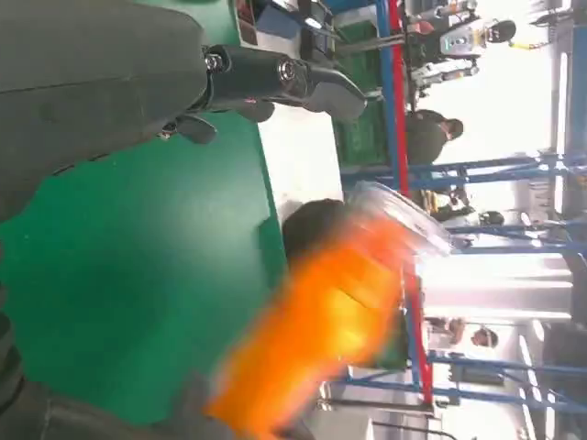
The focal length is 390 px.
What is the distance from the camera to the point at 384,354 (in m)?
2.457

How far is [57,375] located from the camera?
33.7 cm

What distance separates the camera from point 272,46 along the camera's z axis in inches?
31.75

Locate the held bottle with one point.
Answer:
[325, 311]

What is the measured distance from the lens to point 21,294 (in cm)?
31.3

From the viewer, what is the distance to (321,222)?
2.650ft

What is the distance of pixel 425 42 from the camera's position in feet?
9.169
